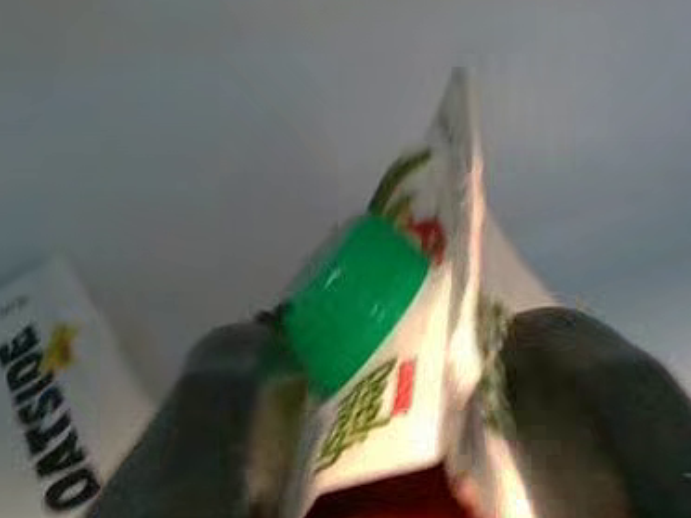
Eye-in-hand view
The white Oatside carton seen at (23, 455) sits 0.163 m from the camera.
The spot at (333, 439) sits 0.087 m from the camera.
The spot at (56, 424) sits 0.168 m from the camera.
